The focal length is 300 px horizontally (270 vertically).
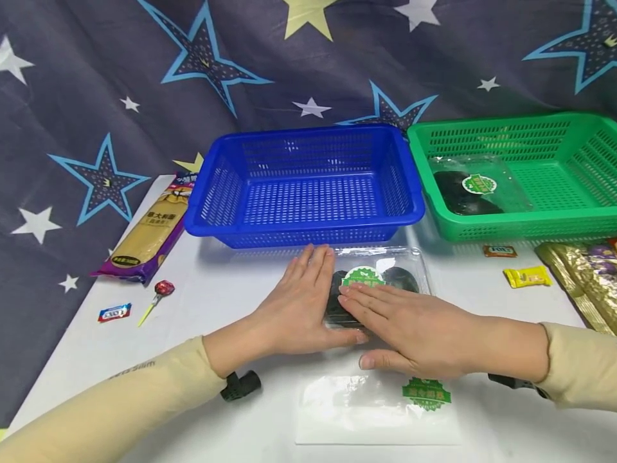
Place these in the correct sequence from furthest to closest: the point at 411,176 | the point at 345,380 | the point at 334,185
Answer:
the point at 334,185, the point at 411,176, the point at 345,380

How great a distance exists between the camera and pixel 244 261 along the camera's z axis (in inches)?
20.26

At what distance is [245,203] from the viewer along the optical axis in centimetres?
59.2

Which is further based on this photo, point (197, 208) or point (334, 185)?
point (334, 185)

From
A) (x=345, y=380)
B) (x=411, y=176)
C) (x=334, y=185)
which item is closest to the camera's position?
(x=345, y=380)

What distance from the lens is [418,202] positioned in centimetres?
42.0

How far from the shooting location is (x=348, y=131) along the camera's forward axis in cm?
56.7

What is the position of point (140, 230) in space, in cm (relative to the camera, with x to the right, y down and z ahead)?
(-29.9, -0.2, 55.1)

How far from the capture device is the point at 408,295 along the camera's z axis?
34.2 centimetres

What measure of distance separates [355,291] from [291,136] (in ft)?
1.200

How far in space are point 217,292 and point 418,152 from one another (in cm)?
41.1

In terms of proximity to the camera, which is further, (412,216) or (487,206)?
(487,206)

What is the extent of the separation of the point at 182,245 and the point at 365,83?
17.17 inches

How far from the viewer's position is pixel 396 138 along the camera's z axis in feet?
1.713

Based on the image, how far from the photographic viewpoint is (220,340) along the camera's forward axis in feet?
1.001

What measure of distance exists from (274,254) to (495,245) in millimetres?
358

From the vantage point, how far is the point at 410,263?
437mm

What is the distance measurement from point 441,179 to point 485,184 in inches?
2.78

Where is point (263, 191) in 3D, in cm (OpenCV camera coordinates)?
(-9.1, -9.0, 61.3)

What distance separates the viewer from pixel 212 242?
55.2 centimetres

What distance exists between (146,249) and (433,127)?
56.1cm

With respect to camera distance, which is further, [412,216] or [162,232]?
[162,232]

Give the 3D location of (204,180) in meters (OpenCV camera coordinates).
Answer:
(-0.171, -0.094, 0.508)
